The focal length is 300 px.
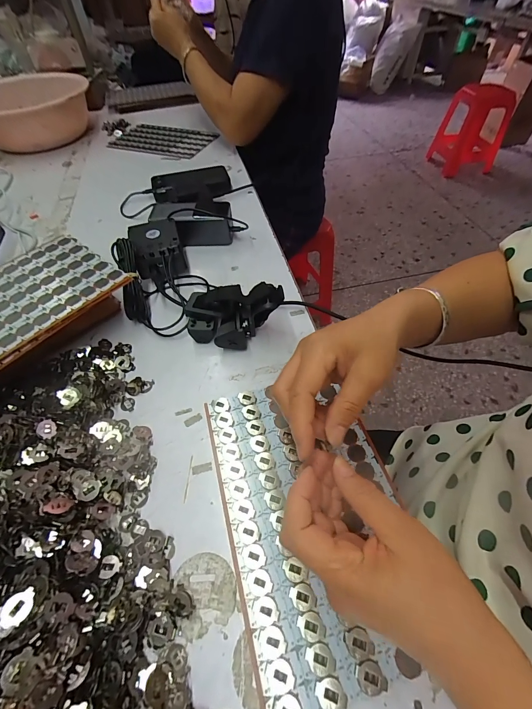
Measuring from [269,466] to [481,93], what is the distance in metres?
2.663

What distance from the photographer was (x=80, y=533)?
0.251 m

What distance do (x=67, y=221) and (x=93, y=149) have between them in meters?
0.355

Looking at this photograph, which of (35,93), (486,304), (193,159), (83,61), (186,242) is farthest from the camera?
(83,61)

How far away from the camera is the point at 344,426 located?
0.230 metres

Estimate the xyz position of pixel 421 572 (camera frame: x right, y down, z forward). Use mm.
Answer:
(88, 123, 170)

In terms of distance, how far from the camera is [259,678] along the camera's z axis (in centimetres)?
21.4

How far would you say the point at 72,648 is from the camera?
20.7 centimetres

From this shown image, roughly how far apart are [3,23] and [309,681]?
2.122m

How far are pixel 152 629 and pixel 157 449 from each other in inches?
5.60

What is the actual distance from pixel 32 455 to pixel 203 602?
0.654 ft

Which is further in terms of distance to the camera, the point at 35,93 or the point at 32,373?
the point at 35,93

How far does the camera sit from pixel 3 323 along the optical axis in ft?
1.060

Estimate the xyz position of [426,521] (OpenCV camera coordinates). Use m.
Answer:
(0.159, 0.166, 0.301)

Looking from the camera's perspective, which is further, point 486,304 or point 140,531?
point 486,304

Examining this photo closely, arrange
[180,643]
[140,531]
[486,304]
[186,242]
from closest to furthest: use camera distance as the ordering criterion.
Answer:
[180,643] < [140,531] < [486,304] < [186,242]

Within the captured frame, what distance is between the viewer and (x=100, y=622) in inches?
8.90

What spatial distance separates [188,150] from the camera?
30.19 inches

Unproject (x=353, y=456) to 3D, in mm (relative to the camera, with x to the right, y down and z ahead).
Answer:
(87, 101, 300)

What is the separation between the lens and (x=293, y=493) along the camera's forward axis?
0.197m

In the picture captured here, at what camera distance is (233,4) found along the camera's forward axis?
141.4 cm

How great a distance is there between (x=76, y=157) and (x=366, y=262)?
52.55 inches

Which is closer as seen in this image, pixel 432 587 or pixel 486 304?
pixel 432 587
